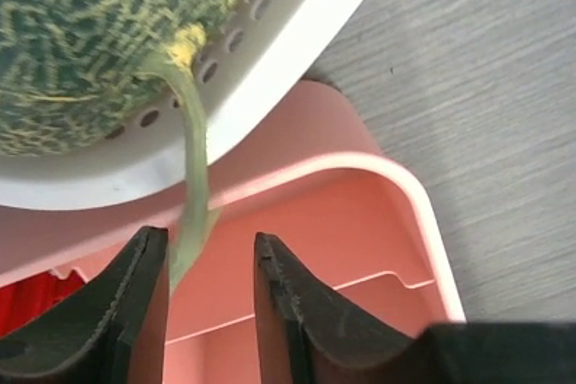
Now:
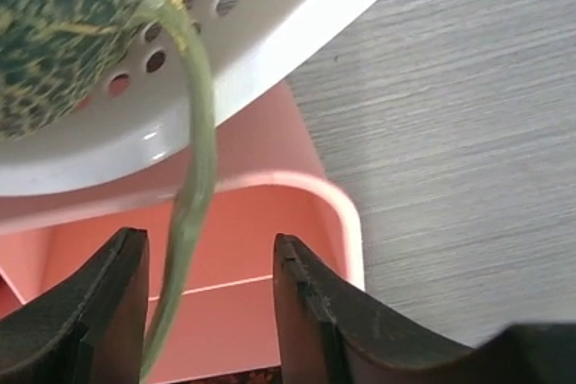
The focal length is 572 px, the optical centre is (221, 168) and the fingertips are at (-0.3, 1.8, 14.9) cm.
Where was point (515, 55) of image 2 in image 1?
out of view
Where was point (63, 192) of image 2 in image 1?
[145, 196]
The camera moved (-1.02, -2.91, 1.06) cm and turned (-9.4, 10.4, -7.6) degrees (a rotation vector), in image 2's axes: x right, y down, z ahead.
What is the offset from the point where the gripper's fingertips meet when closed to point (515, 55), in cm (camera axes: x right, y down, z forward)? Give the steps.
In image 1: out of view, so can't triangulate
Depth ≈ 22.7 cm
Right of the camera = (x - centre x) * depth / focal length = (515 - 221) * 22.7 / 572 = 11.7 cm
Down from the camera = (y - centre y) * depth / focal length = (55 - 168) * 22.7 / 572 = -4.5 cm
Offset = (right, down, depth) - fingertips = (11.7, -4.5, 22.7) - (-0.3, 1.8, 14.9) = (12.0, -6.3, 7.8) cm
Between the fingers? no
